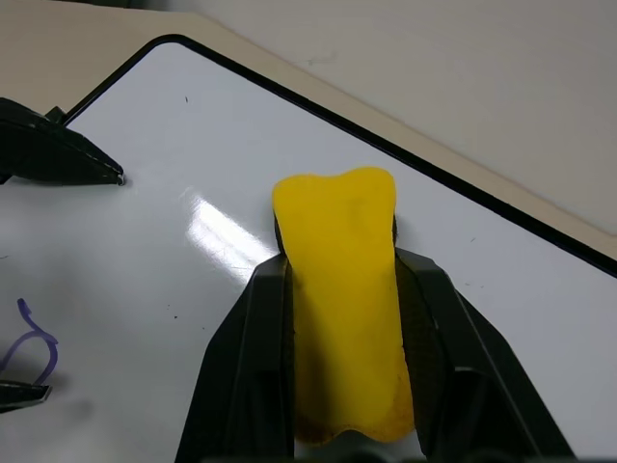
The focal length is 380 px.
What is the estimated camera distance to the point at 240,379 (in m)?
0.06

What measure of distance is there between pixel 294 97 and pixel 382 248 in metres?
0.08

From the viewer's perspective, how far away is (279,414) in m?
0.07

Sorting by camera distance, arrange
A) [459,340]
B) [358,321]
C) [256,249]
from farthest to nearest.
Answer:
[256,249] → [358,321] → [459,340]

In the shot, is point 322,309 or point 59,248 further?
point 59,248

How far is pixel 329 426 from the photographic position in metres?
0.09

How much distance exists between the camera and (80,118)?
156mm

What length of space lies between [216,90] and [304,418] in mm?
122

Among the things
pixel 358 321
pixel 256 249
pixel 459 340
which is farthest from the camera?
pixel 256 249

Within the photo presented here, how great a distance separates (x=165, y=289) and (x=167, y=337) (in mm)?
15

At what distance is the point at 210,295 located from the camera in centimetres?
12.2

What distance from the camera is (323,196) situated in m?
0.11

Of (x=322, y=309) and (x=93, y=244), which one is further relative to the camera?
(x=93, y=244)

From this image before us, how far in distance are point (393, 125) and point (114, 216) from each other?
0.11 meters

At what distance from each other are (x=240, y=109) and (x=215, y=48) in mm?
39

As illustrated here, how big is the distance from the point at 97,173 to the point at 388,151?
0.10 meters

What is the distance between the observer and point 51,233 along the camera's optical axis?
14.0 cm

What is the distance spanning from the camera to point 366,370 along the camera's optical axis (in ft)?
0.29

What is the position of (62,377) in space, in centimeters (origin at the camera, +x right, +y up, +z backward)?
(-7.6, -4.6, -11.7)

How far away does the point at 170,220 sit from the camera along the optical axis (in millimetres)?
134

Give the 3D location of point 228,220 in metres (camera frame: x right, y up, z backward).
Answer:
(-0.026, 0.004, -0.131)

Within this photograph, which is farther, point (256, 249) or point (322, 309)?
point (256, 249)

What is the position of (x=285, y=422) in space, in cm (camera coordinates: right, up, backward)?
(-0.3, -3.4, -6.7)
